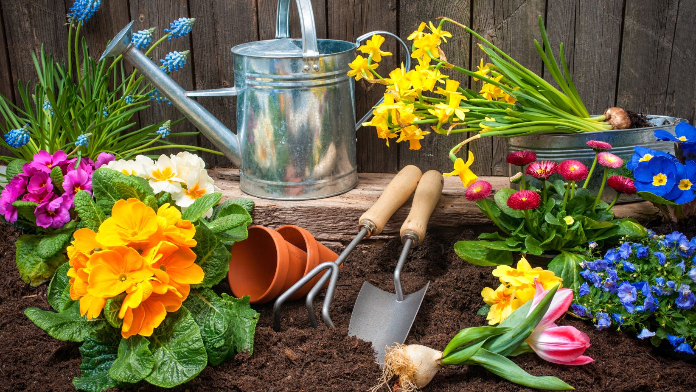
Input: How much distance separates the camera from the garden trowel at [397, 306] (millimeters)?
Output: 1045 mm
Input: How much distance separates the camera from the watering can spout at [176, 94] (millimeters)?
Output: 1195 mm
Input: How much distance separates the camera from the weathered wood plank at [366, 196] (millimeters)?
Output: 1242 mm
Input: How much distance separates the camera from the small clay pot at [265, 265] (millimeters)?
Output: 1152 mm
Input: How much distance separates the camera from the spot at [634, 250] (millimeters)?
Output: 978 mm
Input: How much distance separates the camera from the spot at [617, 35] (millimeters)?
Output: 1249 mm
